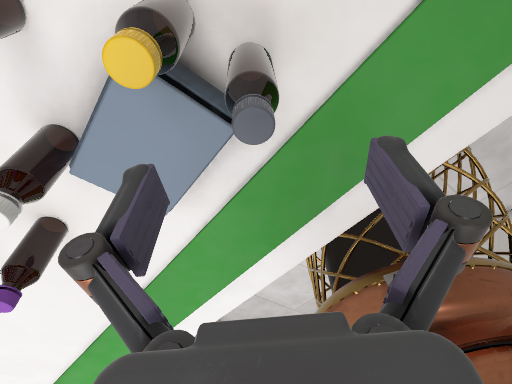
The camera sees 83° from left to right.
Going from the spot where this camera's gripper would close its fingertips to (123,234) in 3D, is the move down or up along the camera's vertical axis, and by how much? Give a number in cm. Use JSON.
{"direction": "down", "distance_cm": 2.5}

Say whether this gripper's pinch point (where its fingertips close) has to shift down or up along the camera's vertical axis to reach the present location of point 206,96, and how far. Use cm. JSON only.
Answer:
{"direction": "up", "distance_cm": 5.7}

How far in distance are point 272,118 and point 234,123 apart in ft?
0.061

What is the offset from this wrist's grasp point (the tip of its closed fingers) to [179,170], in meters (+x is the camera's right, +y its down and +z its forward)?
(-0.064, -0.007, 0.093)

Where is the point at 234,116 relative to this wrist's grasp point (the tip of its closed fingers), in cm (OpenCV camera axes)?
(-1.4, -2.7, 0.3)

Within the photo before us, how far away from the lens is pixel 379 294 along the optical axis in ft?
1.238

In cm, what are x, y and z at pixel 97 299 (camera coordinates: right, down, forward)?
(-5.0, 3.4, 9.0)

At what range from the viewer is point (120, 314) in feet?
0.270

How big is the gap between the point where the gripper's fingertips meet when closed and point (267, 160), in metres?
0.137

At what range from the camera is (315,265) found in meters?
0.647

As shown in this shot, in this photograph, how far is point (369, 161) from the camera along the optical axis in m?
0.128

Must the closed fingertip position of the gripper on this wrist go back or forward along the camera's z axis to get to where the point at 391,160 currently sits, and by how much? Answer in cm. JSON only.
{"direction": "back", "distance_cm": 2.5}

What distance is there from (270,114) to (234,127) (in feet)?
0.062

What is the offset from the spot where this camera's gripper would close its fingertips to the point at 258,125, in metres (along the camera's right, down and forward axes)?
(-0.002, -0.023, 0.006)

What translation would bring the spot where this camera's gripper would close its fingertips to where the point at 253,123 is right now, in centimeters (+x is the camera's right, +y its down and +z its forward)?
(-0.4, -2.4, 0.5)

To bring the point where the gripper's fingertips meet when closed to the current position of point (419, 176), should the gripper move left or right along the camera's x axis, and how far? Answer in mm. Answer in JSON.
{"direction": "right", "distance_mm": 55}

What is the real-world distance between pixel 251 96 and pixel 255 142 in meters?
0.023

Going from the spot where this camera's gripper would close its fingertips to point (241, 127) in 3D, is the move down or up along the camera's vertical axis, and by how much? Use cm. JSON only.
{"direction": "up", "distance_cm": 2.2}

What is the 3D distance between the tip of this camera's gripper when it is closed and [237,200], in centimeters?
16.4

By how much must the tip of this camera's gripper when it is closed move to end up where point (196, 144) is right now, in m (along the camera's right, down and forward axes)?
(-0.047, -0.025, 0.078)
